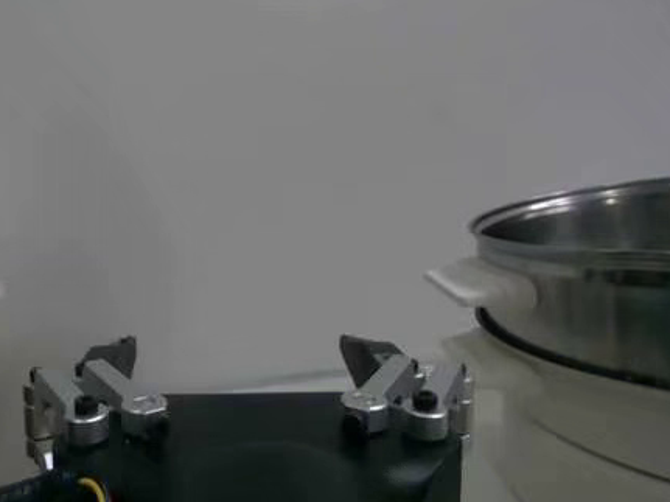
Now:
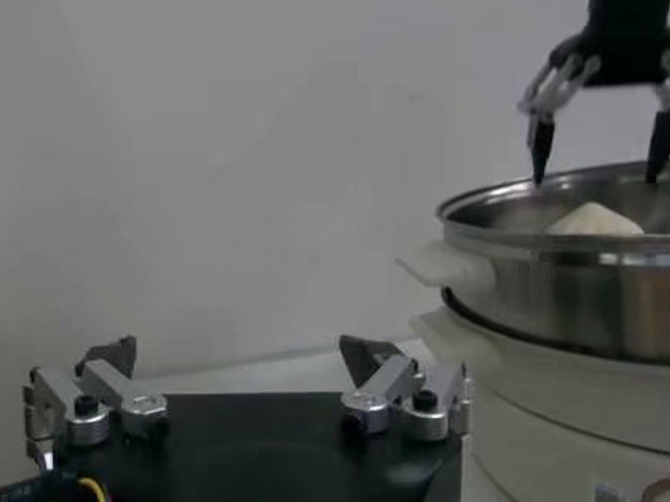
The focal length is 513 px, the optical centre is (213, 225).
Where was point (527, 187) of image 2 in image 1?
[570, 201]
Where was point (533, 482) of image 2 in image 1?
out of view
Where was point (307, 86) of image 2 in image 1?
[332, 96]
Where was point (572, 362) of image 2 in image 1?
[626, 393]
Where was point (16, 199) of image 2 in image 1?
[36, 209]
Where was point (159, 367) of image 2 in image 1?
[177, 383]
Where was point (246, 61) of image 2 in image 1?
[270, 71]
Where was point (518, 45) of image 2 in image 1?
[556, 53]
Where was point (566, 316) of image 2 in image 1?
[620, 341]
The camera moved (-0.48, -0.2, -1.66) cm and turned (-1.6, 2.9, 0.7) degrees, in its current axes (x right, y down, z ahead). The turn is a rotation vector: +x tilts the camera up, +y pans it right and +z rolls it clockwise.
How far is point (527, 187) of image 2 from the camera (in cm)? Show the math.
Match in image 1: (570, 201)
Lens distortion: small
Without the rotation = (570, 201) rotated by (1.6, -2.9, -0.7) degrees = (533, 184)
Parallax in x = 533 − 527 = 6 px, too small to triangulate
Estimated depth ≈ 48.9 cm
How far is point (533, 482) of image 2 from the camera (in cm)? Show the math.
Match in image 1: out of view, so can't triangulate
Estimated depth ≈ 34.8 cm
